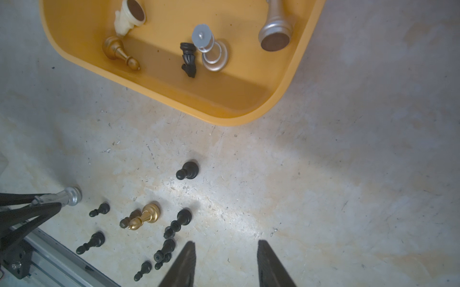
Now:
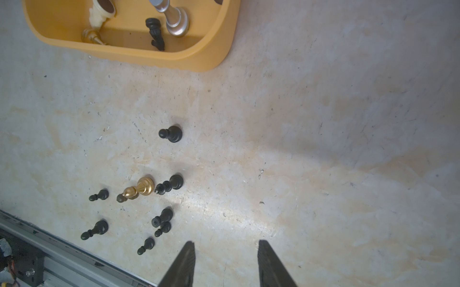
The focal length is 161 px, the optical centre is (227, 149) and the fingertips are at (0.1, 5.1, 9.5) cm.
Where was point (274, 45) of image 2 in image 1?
[316, 108]
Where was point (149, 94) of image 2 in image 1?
[169, 120]
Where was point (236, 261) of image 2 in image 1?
out of view
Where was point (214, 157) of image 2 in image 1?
[228, 203]
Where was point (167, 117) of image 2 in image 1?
[185, 150]
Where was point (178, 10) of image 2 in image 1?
[219, 46]
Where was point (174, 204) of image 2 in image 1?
[178, 237]
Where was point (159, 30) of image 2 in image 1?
[193, 55]
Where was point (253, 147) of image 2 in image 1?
[271, 205]
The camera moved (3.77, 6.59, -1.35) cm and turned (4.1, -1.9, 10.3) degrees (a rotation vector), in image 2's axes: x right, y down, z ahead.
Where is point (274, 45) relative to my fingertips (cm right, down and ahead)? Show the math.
Same point in image 1: (316, 108)
Lens distortion: small, but non-square pixels can throw off triangulation
Estimated depth ~ 18.2 cm
Right of the camera ~ 5.3 cm
Down from the camera ~ -11.1 cm
Offset = (right, down, depth) - fingertips = (5.3, -11.1, 18.2) - (0.1, 5.1, 9.5) = (5.2, -16.2, 8.7) cm
Between the fingers? no
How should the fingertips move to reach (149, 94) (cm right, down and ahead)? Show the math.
Same point in image 1: (169, 120)
Lens distortion: small
Corrected for the turn = (169, 120) rotated by (-4.1, 1.9, -10.3) degrees = (172, 142)
Parallax in y = 142 - 94 = 48 px
Pixels from centre = 142 - 149 = -7 px
Depth = (focal length * move down - pixels from centre * move ahead) / parallax = (161 * 6.59 - (-7) * (-1.35)) / 48 = (1060.99 - 9.45) / 48 = 1051.54 / 48 = 21.9 cm
Right of the camera ~ -10.6 cm
Down from the camera ~ -7.1 cm
Offset = (right, down, depth) - fingertips = (-10.6, -7.1, 21.9) - (0.1, 5.1, 9.5) = (-10.7, -12.2, 12.4) cm
Between the fingers? no
